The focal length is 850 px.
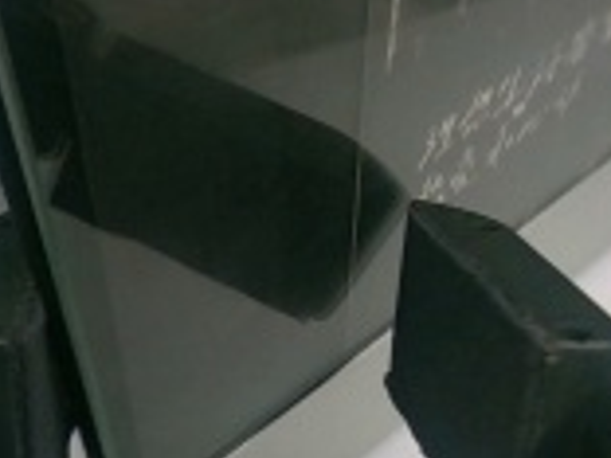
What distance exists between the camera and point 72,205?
0.243ft

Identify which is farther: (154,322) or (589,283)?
(589,283)

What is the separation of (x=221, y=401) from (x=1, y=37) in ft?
0.171

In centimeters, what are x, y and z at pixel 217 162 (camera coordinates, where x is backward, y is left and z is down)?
(-8.4, 0.9, -0.6)

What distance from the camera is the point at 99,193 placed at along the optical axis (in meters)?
0.076

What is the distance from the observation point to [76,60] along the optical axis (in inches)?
2.71

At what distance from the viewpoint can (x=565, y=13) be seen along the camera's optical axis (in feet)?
0.383

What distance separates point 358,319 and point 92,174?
52 millimetres

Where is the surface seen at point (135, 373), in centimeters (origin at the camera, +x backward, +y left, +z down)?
(-8.7, 1.8, 1.5)

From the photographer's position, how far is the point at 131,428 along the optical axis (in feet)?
0.293

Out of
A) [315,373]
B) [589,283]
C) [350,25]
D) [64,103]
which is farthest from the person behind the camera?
[589,283]

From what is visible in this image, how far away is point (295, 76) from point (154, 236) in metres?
0.021

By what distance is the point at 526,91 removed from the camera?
4.73 inches

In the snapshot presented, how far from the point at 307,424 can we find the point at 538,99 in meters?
0.055

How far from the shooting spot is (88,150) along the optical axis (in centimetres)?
7.3

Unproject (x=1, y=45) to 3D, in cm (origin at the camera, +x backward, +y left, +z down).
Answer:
(-6.4, 2.3, -1.4)

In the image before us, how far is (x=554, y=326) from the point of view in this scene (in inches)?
3.21

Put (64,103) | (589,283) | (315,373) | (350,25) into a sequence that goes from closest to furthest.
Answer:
(64,103) → (350,25) → (315,373) → (589,283)

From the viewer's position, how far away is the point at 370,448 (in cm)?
13.7

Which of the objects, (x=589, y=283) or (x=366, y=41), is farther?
(x=589, y=283)

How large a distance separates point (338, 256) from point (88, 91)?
0.044 meters

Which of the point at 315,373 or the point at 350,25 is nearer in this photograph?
the point at 350,25
